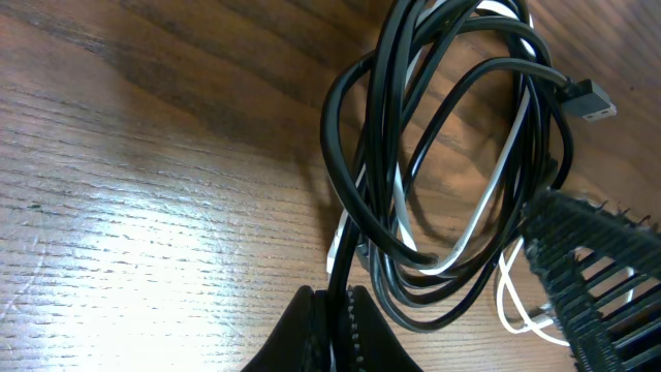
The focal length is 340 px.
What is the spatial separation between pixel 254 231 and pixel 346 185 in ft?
0.163

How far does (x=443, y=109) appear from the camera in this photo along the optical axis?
136mm

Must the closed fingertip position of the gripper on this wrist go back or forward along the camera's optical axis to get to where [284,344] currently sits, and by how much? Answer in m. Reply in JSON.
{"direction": "back", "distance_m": 0.032}

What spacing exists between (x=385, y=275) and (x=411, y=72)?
8.0cm

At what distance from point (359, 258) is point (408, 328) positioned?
1.96 inches

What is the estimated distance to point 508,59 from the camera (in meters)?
0.132

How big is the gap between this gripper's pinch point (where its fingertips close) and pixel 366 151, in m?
0.046

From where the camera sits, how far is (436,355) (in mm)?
208

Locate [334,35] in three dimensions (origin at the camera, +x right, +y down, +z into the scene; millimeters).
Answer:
(0, -51, 113)

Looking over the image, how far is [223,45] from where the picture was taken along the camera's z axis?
101 millimetres

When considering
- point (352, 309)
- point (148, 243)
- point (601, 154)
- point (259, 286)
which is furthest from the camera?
point (601, 154)

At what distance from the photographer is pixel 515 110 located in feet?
0.519

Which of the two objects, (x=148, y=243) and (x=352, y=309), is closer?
(x=352, y=309)

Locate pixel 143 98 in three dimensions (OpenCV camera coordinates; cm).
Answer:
(-5.6, -2.6, 9.7)

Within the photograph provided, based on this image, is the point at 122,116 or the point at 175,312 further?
the point at 175,312

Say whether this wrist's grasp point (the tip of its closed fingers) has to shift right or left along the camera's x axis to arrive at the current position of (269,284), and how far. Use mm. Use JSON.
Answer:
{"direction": "left", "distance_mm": 25}

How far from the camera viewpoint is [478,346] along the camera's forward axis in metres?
0.225

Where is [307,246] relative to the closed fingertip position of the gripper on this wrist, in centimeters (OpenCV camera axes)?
(-1.0, -0.9, 4.4)

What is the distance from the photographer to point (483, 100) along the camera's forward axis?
15.1 centimetres

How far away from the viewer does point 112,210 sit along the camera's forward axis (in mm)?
105

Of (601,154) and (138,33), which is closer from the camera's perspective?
(138,33)

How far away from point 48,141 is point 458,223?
167mm

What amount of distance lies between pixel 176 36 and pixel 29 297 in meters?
0.092

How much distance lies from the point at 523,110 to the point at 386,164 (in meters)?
0.094

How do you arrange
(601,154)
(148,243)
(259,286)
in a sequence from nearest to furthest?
(148,243) → (259,286) → (601,154)

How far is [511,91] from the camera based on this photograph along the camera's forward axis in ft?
0.510

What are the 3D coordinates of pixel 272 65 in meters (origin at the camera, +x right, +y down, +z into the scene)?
(-0.020, -0.039, 0.109)
